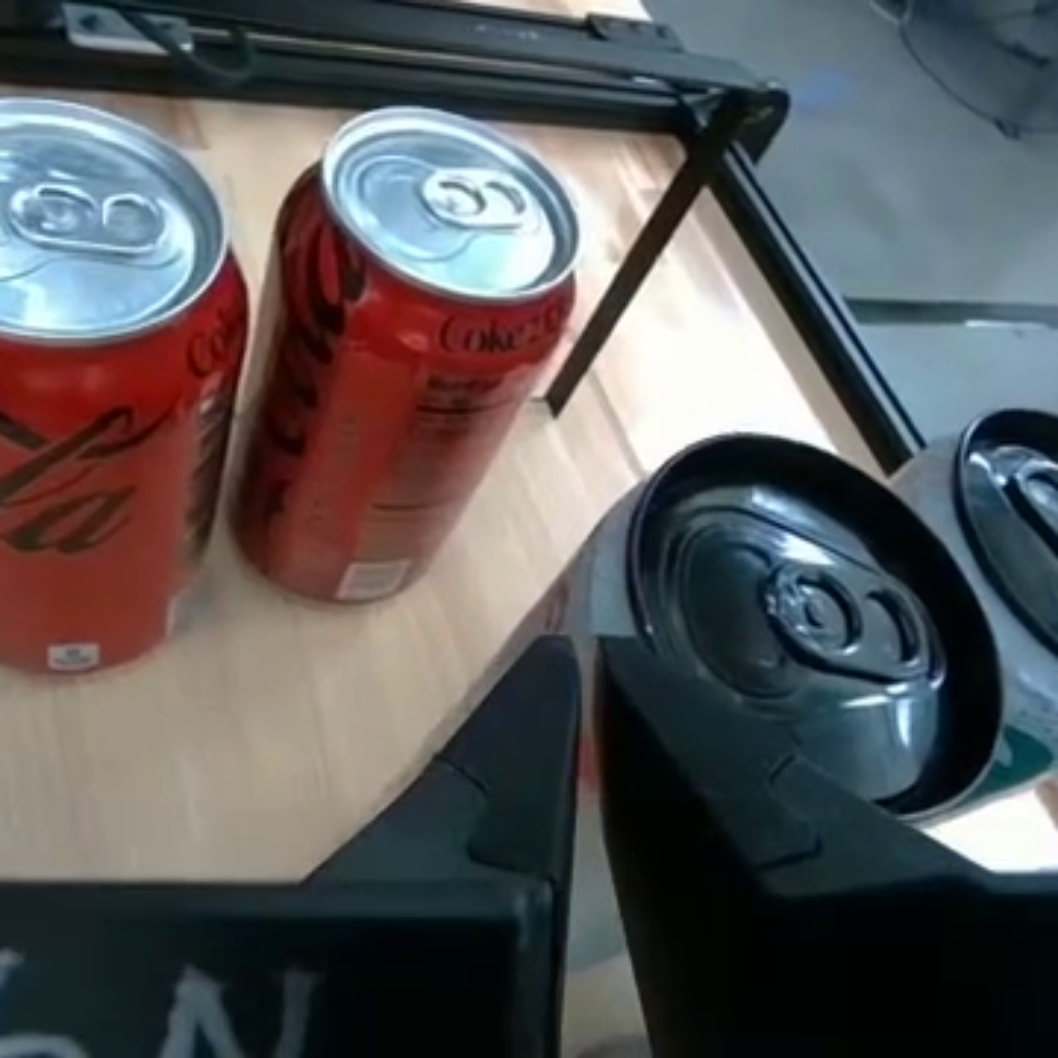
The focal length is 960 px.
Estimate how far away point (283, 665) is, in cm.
25.6
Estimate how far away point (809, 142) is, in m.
2.437
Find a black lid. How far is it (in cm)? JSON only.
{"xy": [800, 589], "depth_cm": 12.4}
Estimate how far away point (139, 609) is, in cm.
21.9
